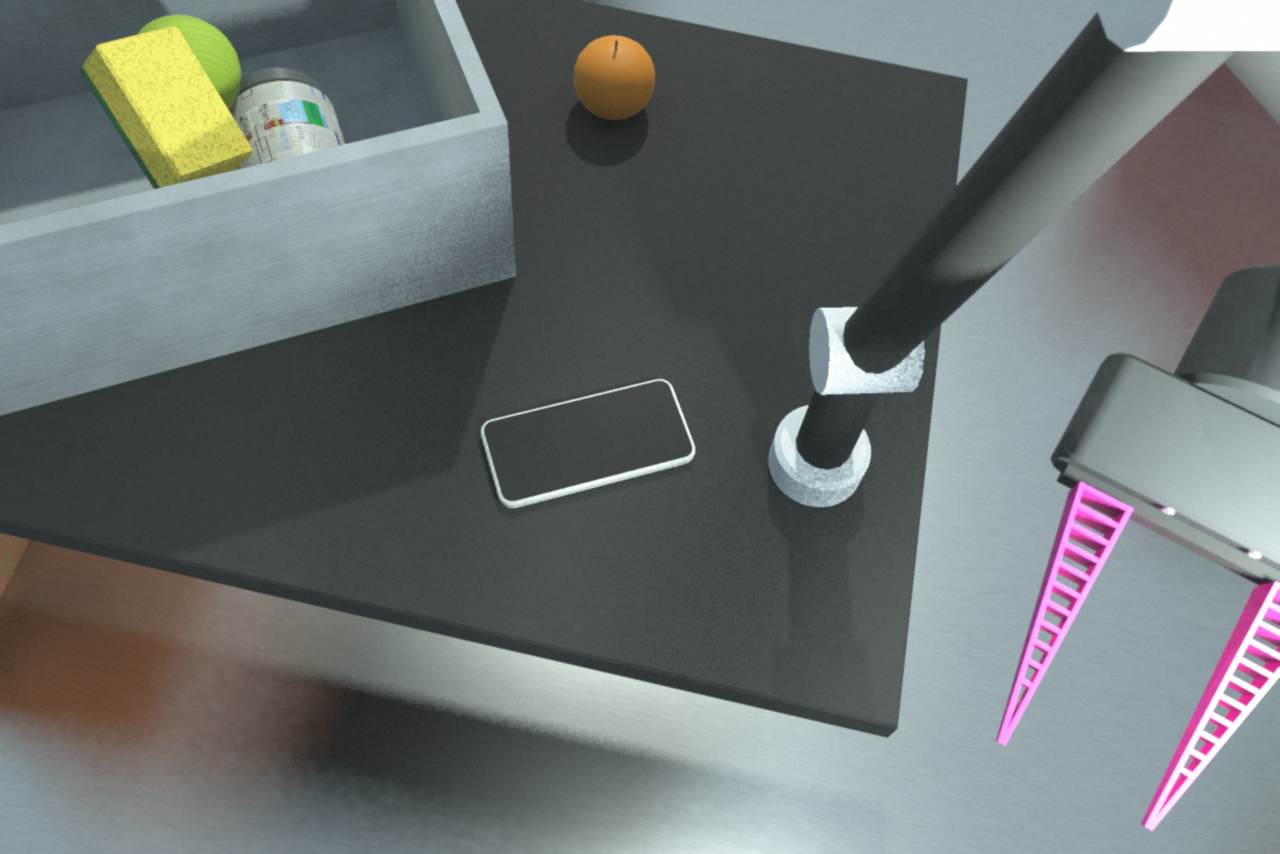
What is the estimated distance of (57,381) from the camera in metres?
0.812

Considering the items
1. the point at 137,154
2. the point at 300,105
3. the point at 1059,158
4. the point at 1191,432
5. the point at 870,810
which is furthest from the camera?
the point at 870,810

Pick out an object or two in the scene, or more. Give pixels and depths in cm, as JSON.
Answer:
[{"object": "sponge", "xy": [165, 107], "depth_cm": 76.0}]

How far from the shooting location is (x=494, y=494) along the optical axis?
81.5cm

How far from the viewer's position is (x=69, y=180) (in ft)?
3.012

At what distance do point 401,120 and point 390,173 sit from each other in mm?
234

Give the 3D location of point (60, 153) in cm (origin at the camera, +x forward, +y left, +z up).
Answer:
(93.0, 46.5, 21.9)

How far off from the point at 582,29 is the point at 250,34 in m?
0.284

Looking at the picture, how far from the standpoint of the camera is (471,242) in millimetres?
848

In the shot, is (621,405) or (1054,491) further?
(1054,491)

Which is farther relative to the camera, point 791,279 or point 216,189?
point 791,279

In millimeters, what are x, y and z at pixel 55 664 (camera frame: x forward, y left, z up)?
(1471, 742, -301)

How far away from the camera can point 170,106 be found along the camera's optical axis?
2.501 ft

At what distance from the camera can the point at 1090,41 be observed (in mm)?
367

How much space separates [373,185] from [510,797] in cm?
90.9

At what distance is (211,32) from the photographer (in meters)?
0.827

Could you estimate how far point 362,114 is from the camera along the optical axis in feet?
3.179

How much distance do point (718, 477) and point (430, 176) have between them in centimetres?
28.8
